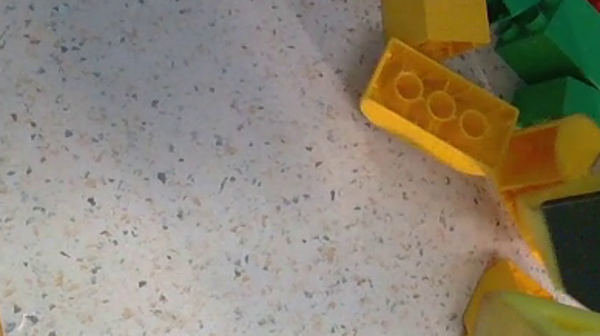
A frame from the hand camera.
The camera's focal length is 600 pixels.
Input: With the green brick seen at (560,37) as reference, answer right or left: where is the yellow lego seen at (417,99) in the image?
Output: Left
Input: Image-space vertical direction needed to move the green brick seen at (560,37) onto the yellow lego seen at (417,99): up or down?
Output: Down
